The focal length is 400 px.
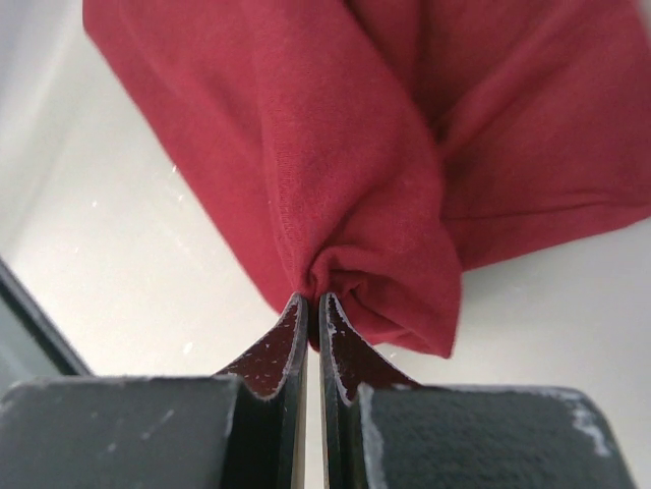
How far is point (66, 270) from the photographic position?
36.0cm

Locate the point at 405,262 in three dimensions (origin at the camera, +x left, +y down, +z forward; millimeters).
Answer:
(-31, 6, 153)

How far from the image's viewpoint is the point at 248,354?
8.9cm

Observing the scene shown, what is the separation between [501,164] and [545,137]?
0.074ft

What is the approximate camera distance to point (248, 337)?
0.980 ft

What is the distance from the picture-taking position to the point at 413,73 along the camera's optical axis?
202 mm

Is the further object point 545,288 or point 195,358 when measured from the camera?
point 195,358

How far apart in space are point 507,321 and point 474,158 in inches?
3.76

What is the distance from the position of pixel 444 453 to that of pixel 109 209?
351mm

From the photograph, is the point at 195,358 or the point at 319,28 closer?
the point at 319,28

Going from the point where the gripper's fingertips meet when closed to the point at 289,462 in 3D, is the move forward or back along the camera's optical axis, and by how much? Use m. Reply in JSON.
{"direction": "back", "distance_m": 0.090}

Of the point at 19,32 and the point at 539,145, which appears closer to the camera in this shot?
the point at 539,145

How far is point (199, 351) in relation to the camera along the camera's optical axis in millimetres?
320

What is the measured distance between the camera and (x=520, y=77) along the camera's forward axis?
18.5 cm

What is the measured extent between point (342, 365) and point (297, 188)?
7.8 cm

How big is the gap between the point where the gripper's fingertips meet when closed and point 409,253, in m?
0.041

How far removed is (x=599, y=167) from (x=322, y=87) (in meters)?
0.137

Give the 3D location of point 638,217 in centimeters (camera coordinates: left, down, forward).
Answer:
(-15.2, -1.5, 19.1)

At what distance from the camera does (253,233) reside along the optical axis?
8.90 inches

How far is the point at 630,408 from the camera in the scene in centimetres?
21.4

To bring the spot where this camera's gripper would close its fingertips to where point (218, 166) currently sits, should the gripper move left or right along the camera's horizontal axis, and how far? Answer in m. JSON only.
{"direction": "left", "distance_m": 0.057}

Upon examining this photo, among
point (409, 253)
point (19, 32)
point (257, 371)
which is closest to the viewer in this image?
point (257, 371)

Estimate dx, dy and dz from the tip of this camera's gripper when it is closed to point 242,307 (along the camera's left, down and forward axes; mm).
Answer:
(57, 24, 146)

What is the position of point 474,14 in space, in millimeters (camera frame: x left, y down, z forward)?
(-73, -115, 194)

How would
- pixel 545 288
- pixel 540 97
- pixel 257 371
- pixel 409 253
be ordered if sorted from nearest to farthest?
1. pixel 257 371
2. pixel 409 253
3. pixel 540 97
4. pixel 545 288

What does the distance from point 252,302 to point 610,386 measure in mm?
225

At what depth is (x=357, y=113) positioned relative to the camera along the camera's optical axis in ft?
0.500
